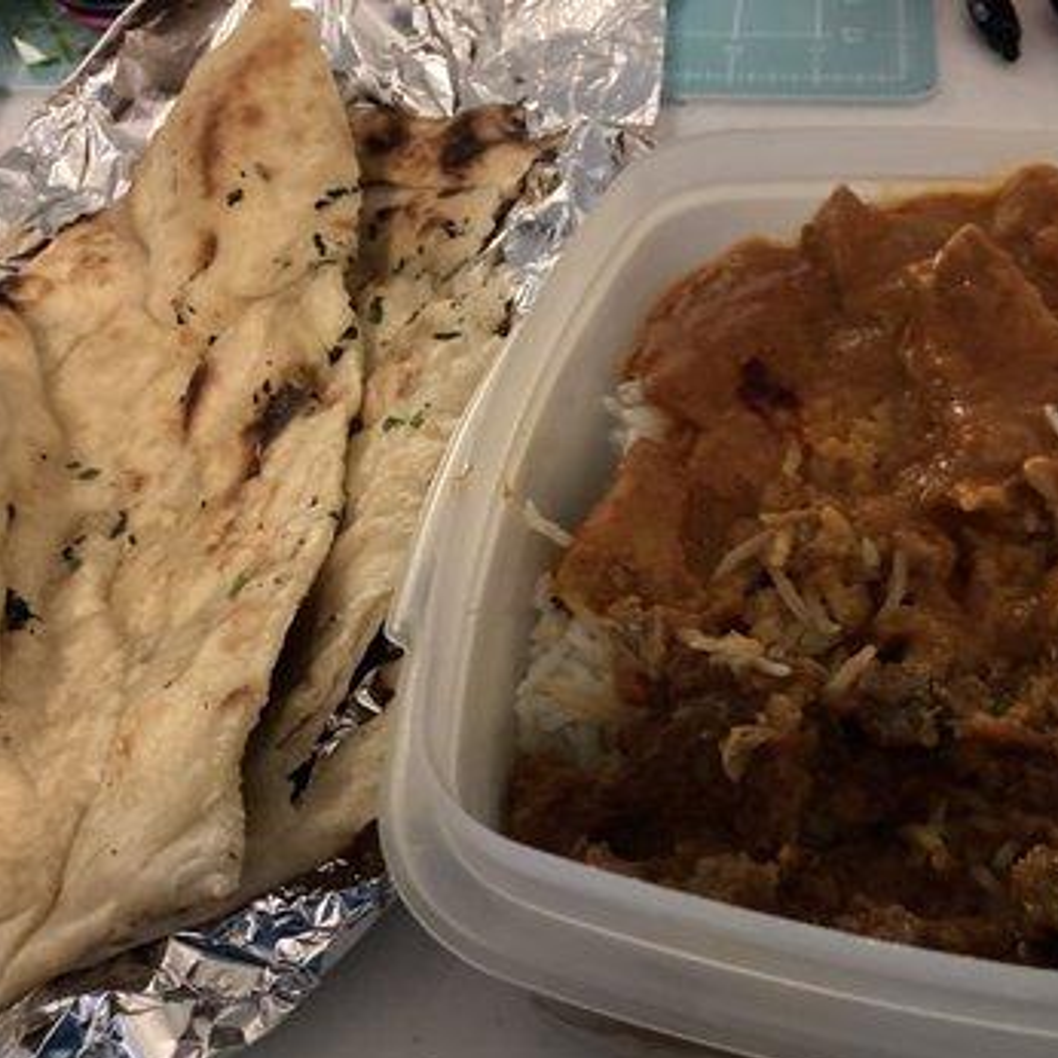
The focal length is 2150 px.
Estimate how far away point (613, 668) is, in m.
0.360
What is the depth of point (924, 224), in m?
0.398
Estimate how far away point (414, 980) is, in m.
0.360
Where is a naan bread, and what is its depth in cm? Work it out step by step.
Pixel: (386, 457)
Endpoints: (282, 879), (466, 114)
Size in pixels = sqrt((466 - 282)^2 + (879 - 114)^2) = 787 px
True size ≈ 15.0 cm
Depth = focal length * true size / size in pixels = 2150 * 15.0 / 787 = 41.0 cm
